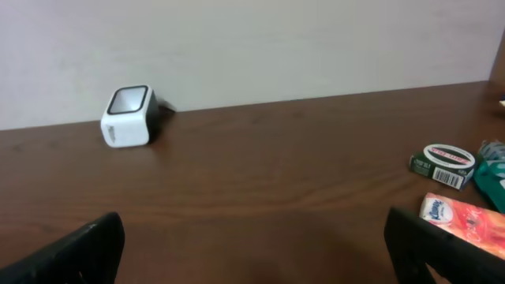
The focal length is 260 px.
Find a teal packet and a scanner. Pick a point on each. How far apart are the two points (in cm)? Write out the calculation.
Teal packet: at (492, 170), depth ≈ 30.1 cm
Scanner: at (129, 117), depth ≈ 45.9 cm
Gap across the image ≈ 51.2 cm
Depth gap = 45.9 - 30.1 = 15.8 cm
Straight-line distance = √(gap across the image² + depth gap²) = √(51.2² + 15.8²) = 53.6 cm
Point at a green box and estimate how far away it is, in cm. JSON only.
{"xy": [446, 165], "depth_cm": 32.7}
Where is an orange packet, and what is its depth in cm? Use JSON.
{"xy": [462, 219], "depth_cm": 25.5}
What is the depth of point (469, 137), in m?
0.408
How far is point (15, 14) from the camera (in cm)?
50.1
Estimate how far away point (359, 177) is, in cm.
35.6
